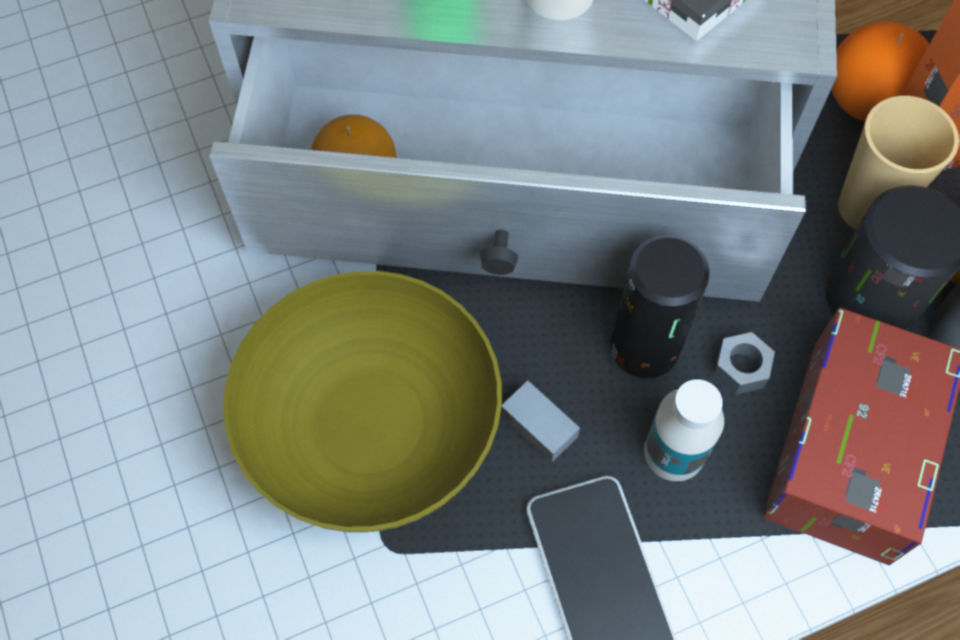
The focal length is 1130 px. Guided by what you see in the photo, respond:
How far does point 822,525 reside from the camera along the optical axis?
0.775m

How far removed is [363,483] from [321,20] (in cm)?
33.1

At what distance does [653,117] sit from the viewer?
3.073 ft

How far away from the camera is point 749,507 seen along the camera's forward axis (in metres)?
0.813

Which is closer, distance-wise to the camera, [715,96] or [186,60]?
[715,96]

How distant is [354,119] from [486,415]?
0.252m

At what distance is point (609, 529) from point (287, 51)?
0.455 meters

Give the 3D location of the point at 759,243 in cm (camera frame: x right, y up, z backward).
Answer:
(19.5, 5.3, -78.8)

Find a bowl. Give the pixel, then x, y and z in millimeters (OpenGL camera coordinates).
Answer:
(362,401), at (-88, -61, -844)

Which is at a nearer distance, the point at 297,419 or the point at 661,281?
the point at 661,281

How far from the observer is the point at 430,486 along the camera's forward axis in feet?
2.628

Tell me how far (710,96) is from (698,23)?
0.463ft

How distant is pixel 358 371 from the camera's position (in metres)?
0.854

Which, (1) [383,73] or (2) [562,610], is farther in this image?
(1) [383,73]

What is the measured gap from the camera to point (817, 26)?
789mm

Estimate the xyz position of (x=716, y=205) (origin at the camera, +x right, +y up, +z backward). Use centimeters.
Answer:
(15.7, 7.6, -74.9)

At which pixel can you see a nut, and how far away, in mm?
[751,350], 853 mm

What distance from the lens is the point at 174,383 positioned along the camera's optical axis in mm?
856

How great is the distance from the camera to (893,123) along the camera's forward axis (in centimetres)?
85.9
